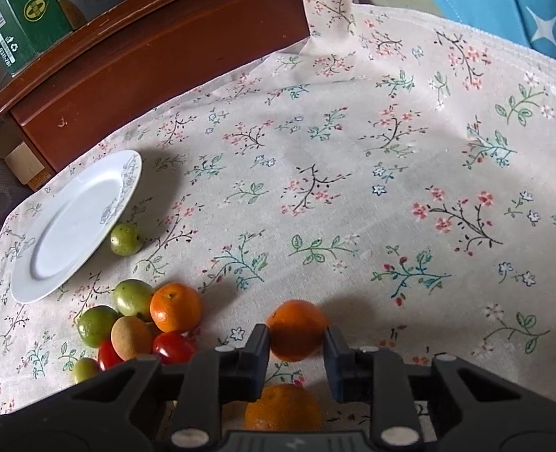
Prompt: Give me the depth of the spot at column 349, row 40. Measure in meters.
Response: ~0.388 meters.

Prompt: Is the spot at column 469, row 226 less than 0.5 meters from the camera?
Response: Yes.

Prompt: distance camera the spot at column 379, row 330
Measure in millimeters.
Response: ~175 millimeters.

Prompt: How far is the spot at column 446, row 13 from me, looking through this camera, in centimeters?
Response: ~19.8 centimeters.

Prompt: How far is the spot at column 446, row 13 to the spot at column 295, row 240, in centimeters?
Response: ~19.6 centimeters.

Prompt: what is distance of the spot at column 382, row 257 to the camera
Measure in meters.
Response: ~0.205 meters.

